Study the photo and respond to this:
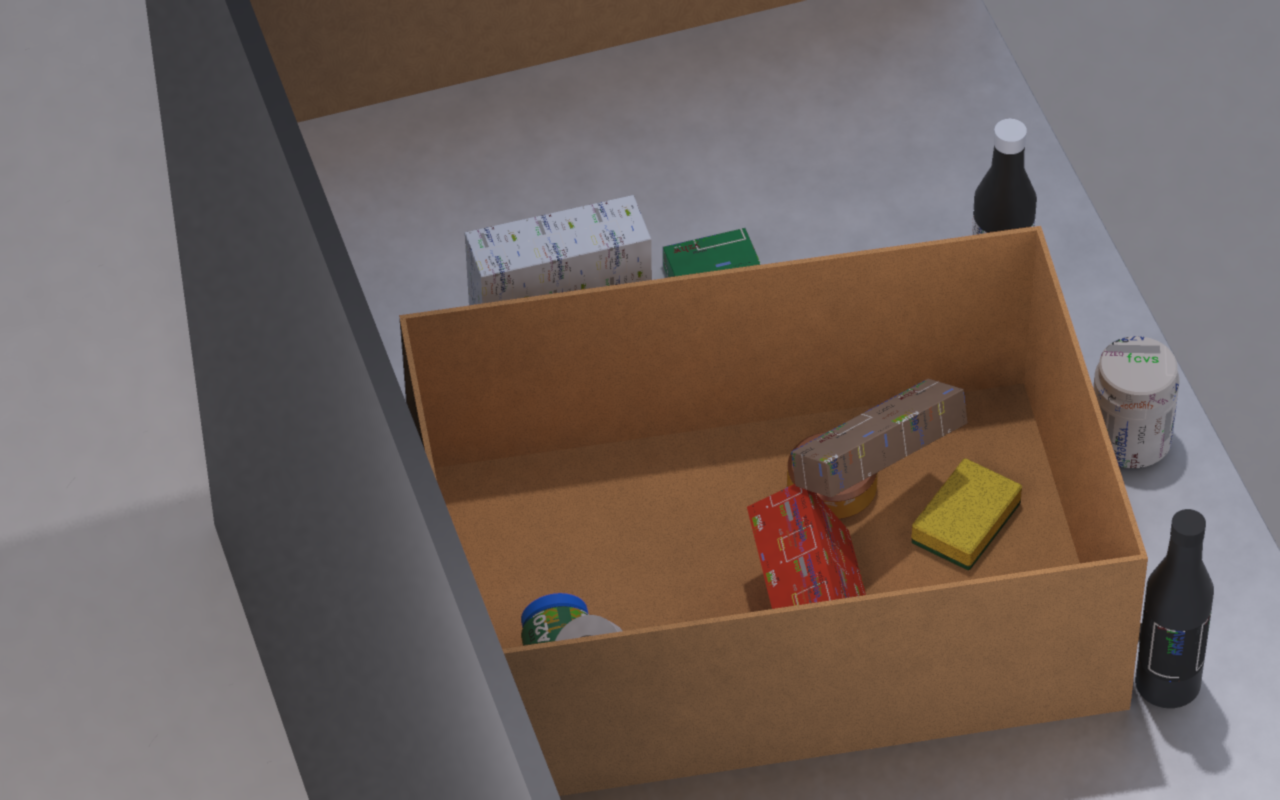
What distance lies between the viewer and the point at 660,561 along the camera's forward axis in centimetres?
417.6

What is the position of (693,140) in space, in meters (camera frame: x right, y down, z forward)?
(0.054, -0.262, 4.533)

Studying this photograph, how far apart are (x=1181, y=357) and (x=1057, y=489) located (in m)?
0.969

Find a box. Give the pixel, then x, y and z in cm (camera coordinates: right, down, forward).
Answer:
(879, 438), at (21.8, 3.5, 408.3)

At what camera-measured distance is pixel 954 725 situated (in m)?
4.033

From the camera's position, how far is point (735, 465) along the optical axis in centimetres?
425.1

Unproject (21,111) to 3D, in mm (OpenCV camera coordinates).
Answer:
(-749, -349, 5433)

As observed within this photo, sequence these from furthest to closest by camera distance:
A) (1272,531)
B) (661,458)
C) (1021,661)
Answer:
(1272,531) → (661,458) → (1021,661)

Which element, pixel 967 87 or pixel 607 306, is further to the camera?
pixel 967 87

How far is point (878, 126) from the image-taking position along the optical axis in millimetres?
4543

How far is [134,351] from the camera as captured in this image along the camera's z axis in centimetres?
518.0

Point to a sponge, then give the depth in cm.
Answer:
(966, 514), 417.4 cm

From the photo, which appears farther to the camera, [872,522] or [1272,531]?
[1272,531]

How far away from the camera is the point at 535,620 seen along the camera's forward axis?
405.7cm

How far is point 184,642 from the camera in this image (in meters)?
4.904

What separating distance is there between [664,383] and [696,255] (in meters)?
0.216

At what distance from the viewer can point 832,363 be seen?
4.241 meters

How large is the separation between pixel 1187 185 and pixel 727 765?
5.077 feet

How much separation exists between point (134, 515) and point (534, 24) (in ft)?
2.714
